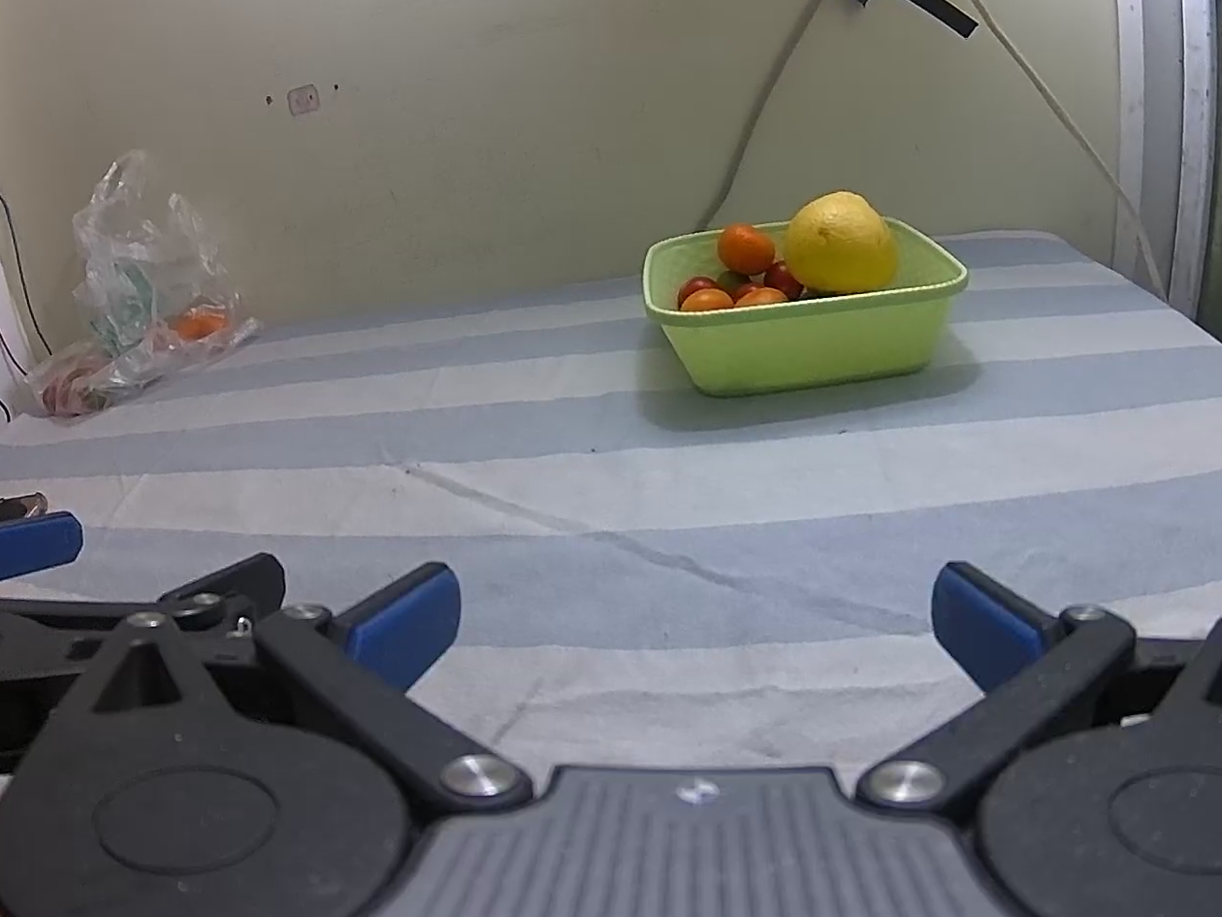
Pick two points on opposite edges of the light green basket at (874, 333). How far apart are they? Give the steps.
True size ≈ 15.4 cm
Opposite edges: (652, 318), (953, 297)
Apparent size = sqrt((953 - 652)^2 + (318 - 297)^2) = 302 px
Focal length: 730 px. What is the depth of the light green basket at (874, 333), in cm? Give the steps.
Distance = focal length * true size / apparent size = 730 * 15.4 / 302 = 37.2 cm
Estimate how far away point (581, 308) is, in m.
0.554
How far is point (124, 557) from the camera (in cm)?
31.4
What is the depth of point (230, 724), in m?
0.055
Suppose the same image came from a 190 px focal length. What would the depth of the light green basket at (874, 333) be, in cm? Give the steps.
Distance = focal length * true size / apparent size = 190 * 15.4 / 302 = 9.7 cm
